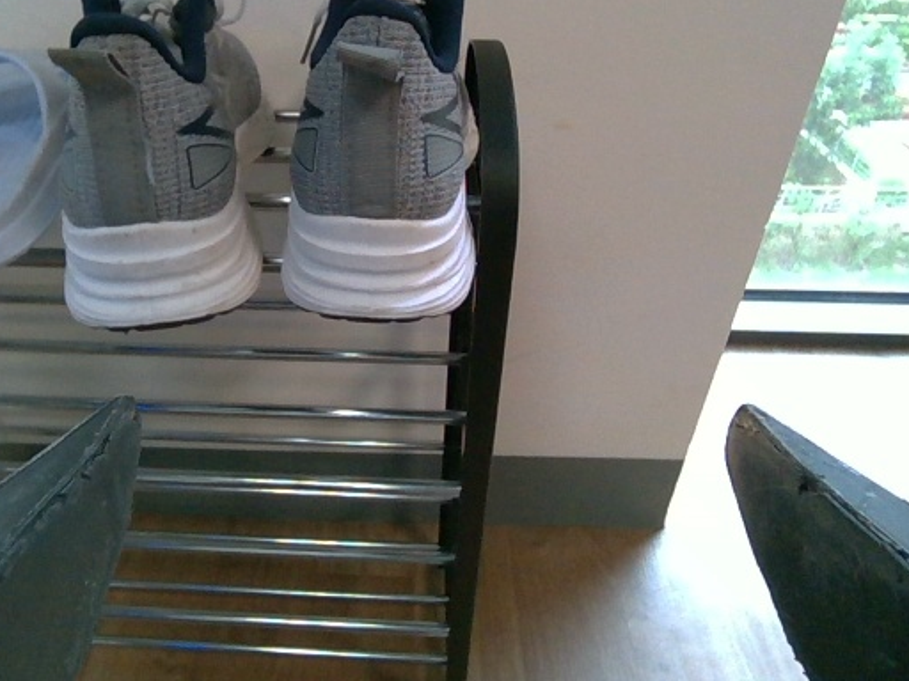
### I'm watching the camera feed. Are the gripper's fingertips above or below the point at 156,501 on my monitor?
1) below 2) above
2) above

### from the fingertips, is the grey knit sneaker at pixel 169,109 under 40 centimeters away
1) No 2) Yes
2) Yes

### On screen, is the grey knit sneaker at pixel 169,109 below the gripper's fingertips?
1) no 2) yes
1) no

